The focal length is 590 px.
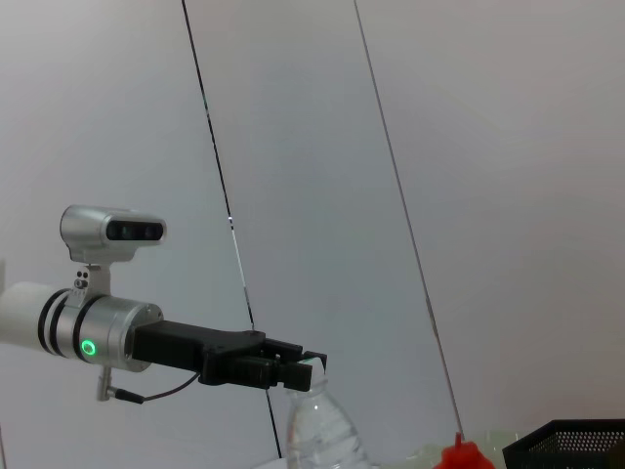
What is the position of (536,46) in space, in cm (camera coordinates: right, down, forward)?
(21.6, -18.8, 59.2)

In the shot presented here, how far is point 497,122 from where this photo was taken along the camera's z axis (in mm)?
635

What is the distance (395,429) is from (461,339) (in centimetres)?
18.3

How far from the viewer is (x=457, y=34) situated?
66.4 centimetres

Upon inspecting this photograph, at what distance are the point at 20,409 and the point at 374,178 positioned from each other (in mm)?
572

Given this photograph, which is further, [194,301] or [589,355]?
[194,301]

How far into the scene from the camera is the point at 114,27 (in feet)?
3.295

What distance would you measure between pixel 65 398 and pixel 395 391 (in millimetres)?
464

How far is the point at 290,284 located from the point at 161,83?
1.380ft

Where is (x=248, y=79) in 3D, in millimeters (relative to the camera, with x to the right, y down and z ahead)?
(-116, -258, 979)

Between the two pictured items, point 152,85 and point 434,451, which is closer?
point 434,451

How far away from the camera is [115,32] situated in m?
1.004

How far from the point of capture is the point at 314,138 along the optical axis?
2.848 feet

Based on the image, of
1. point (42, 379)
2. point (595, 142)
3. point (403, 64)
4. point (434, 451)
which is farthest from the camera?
point (42, 379)

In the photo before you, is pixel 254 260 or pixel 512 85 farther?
pixel 254 260

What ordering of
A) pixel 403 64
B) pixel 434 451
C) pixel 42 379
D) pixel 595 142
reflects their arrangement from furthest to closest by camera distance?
pixel 42 379 > pixel 403 64 > pixel 434 451 > pixel 595 142

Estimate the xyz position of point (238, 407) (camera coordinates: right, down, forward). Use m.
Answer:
(-0.134, 0.287, 0.991)

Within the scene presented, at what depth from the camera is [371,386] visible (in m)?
0.830

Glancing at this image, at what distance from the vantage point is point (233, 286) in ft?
3.376

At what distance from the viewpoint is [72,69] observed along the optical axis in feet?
3.109

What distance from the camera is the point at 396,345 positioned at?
783 mm

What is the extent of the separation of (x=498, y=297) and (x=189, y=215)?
0.558 m

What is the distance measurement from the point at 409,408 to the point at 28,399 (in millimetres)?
517
